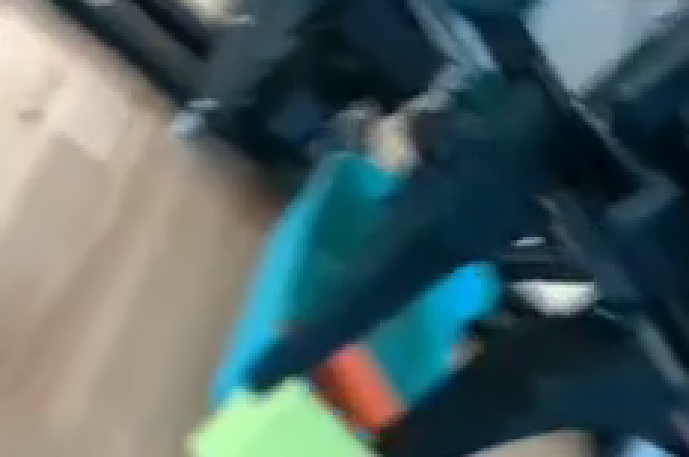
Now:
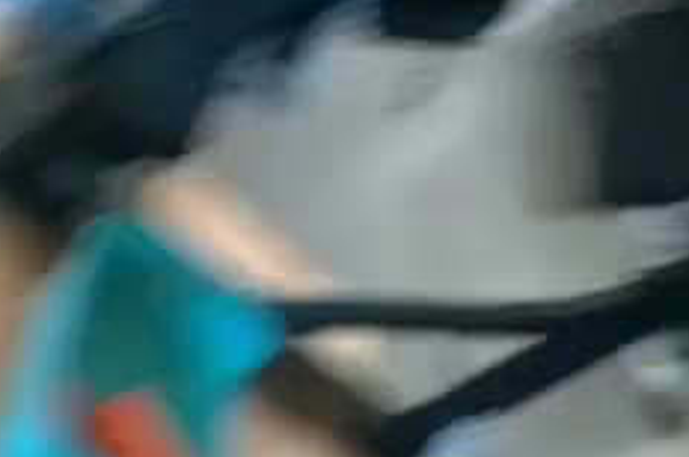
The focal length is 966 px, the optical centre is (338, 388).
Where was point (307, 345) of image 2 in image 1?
[524, 297]
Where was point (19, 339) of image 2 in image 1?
[245, 278]
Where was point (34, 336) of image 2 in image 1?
[259, 275]
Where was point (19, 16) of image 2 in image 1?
out of view
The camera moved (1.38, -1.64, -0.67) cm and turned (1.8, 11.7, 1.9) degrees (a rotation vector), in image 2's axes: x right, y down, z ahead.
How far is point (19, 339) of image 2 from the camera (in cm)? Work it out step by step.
Match in image 1: (245, 278)
Lens distortion: small
With the camera's turn undone = (245, 278) rotated by (-1.8, -11.7, -1.9) degrees = (36, 311)
Parallax in y = 311 - 339 = -28 px
Pixels from centre = 311 - 388 = -77 px
Depth = (focal length * move down - pixels from centre * move ahead) / parallax = (966 * (-1.64) - (-77) * (-0.67)) / (-28) = (-1584.24 - 51.59) / (-28) = -1635.83 / (-28) = 58.4 cm
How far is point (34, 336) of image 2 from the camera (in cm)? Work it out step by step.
Match in image 1: (259, 275)
Lens distortion: small
With the camera's turn undone = (259, 275) rotated by (-1.8, -11.7, -1.9) degrees = (51, 308)
Parallax in y = 308 - 336 = -28 px
Pixels from centre = 308 - 388 = -80 px
Depth = (focal length * move down - pixels from centre * move ahead) / parallax = (966 * (-1.64) - (-80) * (-0.67)) / (-28) = (-1584.24 - 53.6) / (-28) = -1637.84 / (-28) = 58.5 cm
